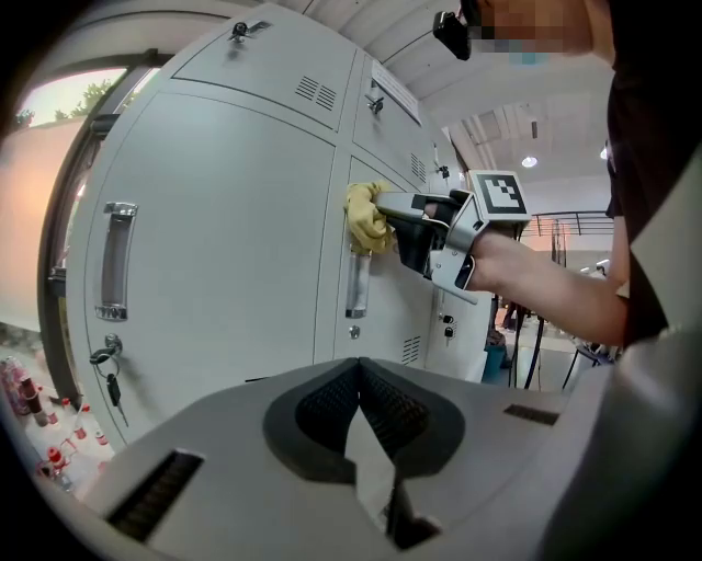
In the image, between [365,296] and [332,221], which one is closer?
[332,221]

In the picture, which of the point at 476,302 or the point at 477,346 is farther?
the point at 477,346

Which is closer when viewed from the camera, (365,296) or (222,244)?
(222,244)

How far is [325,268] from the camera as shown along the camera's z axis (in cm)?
21.1

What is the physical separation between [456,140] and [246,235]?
4890 mm

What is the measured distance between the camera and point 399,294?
0.32 meters

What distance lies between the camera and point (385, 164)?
0.28 metres

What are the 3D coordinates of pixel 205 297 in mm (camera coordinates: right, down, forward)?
(-141, 16, 128)

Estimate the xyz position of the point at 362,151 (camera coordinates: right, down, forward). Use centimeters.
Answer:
(1.6, -22.3, 24.5)

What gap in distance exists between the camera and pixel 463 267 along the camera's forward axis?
175 millimetres

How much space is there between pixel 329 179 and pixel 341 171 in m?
0.03

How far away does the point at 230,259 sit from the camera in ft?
0.47

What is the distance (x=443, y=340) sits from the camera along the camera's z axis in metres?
0.46

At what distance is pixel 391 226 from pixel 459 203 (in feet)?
0.33

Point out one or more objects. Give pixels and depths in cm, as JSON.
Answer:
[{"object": "cloth", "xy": [365, 218], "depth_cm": 19.6}]

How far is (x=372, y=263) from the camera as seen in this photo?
26.5 cm

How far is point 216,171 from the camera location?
12.3 centimetres

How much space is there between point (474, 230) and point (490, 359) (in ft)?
6.78
